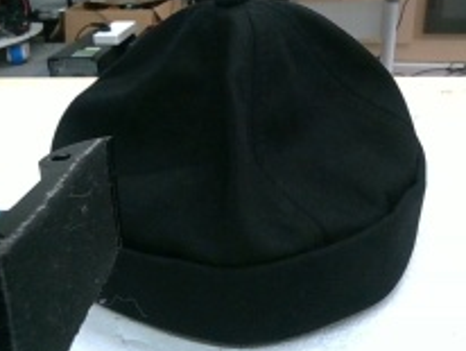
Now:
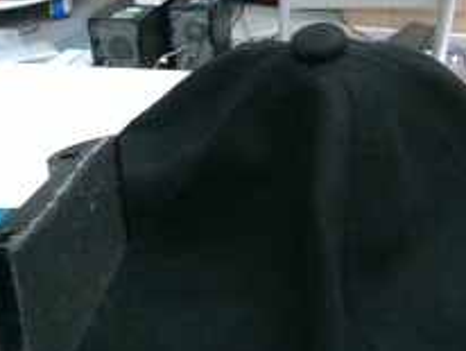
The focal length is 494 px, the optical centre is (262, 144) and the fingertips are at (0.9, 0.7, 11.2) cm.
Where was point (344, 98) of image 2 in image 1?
[247, 24]
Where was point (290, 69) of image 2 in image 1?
[212, 11]
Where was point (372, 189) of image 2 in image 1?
[269, 82]
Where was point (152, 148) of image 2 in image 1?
[119, 83]
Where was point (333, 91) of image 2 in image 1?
[240, 20]
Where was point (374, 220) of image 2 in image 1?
[272, 103]
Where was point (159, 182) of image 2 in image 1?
[127, 98]
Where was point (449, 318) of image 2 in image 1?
[328, 169]
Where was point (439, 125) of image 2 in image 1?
[320, 52]
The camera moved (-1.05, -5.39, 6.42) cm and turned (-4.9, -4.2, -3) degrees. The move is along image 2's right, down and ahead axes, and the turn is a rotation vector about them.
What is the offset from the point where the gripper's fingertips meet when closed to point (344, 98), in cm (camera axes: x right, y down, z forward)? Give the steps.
Same point in image 1: (247, 24)
Lens distortion: small
Corrected for the turn = (247, 24) rotated by (4.9, 4.2, 3) degrees = (291, -22)
Shift in y = -22 - 98 = -120 px
Pixels from centre = -22 - 144 = -166 px
Depth = (focal length * move down - pixels from centre * move ahead) / shift = (494 * (-5.39) - (-166) * 6.42) / (-120) = (-2662.66 - (-1065.72)) / (-120) = -1596.94 / (-120) = 13.3 cm
Right of the camera = (x - centre x) * depth / focal length = (344 - 262) * 13.3 / 494 = 2.2 cm
Down from the camera = (y - centre y) * depth / focal length = (98 - 144) * 13.3 / 494 = -1.2 cm
From the fingertips = (right, down, depth) - fingertips = (2.2, -1.2, 13.3) - (0.9, 0.7, 11.2) = (1.3, -1.9, 2.1) cm
Between the fingers? no
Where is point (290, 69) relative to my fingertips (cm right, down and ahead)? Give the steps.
Same point in image 1: (212, 11)
Lens distortion: small
Corrected for the turn = (212, 11) rotated by (4.9, 4.2, 3) degrees = (256, -36)
Shift in y = -36 - 69 = -105 px
Pixels from centre = -36 - 144 = -180 px
Depth = (focal length * move down - pixels from centre * move ahead) / shift = (494 * (-5.39) - (-180) * 6.42) / (-105) = (-2662.66 - (-1155.6)) / (-105) = -1507.06 / (-105) = 14.4 cm
Right of the camera = (x - centre x) * depth / focal length = (290 - 262) * 14.4 / 494 = 0.8 cm
Down from the camera = (y - centre y) * depth / focal length = (69 - 144) * 14.4 / 494 = -2.2 cm
From the fingertips = (right, down, depth) - fingertips = (0.8, -2.2, 14.4) - (0.9, 0.7, 11.2) = (-0.1, -2.9, 3.2) cm
Between the fingers? no
